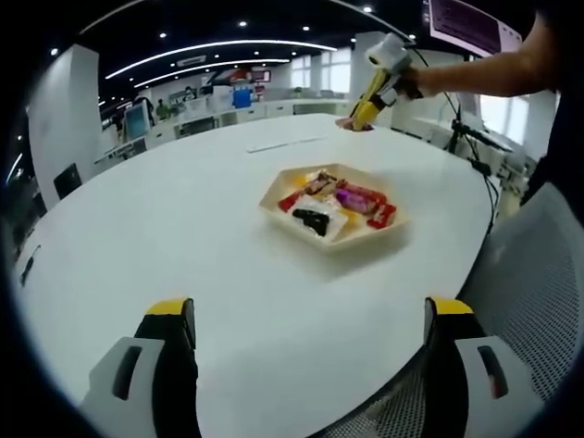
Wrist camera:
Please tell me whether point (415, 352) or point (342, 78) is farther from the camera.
point (342, 78)
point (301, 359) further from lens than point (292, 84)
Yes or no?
no
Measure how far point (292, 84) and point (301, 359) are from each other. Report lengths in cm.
719.1
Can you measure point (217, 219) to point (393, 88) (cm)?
38.7
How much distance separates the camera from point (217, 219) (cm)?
29.2
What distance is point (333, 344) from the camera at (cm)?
14.3
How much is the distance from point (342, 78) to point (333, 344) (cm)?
586.4
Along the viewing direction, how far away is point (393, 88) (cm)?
26.4
